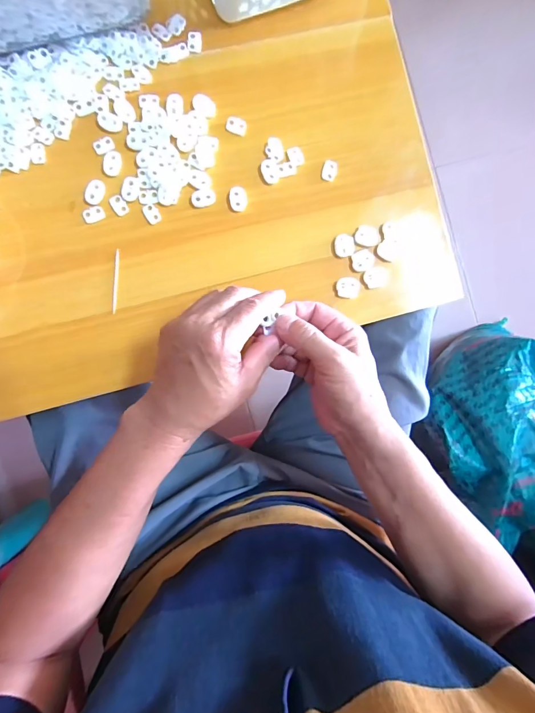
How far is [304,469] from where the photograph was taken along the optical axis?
0.46 metres

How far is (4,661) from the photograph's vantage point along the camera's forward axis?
0.844 feet

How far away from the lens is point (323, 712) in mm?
200

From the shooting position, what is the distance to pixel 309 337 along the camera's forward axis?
11.58 inches

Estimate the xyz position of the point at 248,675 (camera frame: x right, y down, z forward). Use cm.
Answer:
(-1.2, 19.5, 22.7)

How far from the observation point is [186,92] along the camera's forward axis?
0.36 m

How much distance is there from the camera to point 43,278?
1.160 ft

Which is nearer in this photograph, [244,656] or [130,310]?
[244,656]

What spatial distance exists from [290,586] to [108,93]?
1.531 ft

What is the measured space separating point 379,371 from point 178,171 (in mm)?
295

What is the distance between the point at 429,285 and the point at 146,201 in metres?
0.29

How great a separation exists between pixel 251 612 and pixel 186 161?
1.290 feet

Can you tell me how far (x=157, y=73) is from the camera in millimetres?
358

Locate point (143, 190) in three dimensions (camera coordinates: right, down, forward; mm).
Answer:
(-119, -159, 355)

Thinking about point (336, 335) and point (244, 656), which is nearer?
point (244, 656)

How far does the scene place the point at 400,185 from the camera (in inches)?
14.80

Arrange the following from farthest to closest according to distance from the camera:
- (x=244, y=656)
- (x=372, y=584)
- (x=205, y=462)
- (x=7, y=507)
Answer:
(x=7, y=507)
(x=205, y=462)
(x=372, y=584)
(x=244, y=656)

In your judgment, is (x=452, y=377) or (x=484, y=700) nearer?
(x=484, y=700)

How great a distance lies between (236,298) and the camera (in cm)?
29.5

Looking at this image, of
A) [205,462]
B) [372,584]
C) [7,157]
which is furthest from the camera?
[205,462]

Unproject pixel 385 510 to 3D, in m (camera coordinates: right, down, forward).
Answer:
(0.103, 0.135, 0.325)

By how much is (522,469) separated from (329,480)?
412 mm

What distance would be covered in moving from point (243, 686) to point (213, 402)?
0.17 metres
